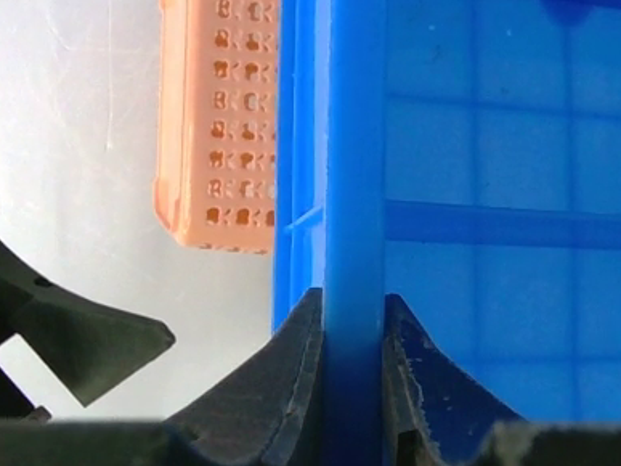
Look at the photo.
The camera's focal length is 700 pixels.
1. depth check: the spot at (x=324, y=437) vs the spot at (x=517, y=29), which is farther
The spot at (x=517, y=29)
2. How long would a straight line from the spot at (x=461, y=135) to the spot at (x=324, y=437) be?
4.7in
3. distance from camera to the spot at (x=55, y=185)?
28.7in
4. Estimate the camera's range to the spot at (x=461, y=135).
8.2in
